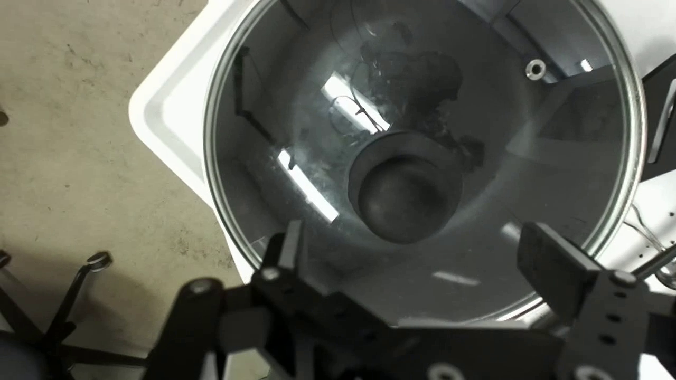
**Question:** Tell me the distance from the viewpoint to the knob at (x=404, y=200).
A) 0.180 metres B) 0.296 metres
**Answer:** A) 0.180 metres

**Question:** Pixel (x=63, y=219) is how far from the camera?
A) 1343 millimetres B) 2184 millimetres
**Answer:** A) 1343 millimetres

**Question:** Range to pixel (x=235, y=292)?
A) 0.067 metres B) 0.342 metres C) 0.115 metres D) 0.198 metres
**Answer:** C) 0.115 metres

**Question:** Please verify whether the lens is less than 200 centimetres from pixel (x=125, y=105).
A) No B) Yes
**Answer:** B) Yes

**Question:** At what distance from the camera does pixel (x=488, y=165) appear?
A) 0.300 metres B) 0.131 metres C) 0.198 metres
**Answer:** A) 0.300 metres

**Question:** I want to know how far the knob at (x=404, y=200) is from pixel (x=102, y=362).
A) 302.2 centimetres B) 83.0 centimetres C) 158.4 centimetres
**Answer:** C) 158.4 centimetres

